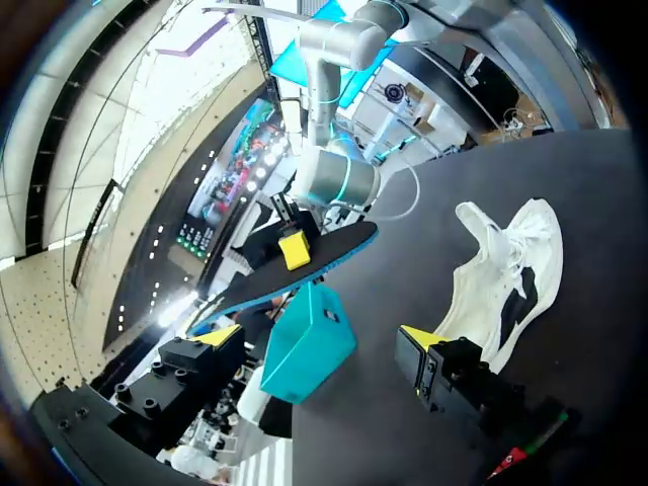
Q: Quick one: depth of the insole at (287, 274), in centimetres? Round it.
A: 19 cm
Q: Quick one: depth of pixel (453, 349), in centimetres? Round it.
A: 6 cm
Q: Quick one: depth of pixel (377, 105), in centimetres? Round it.
A: 334 cm
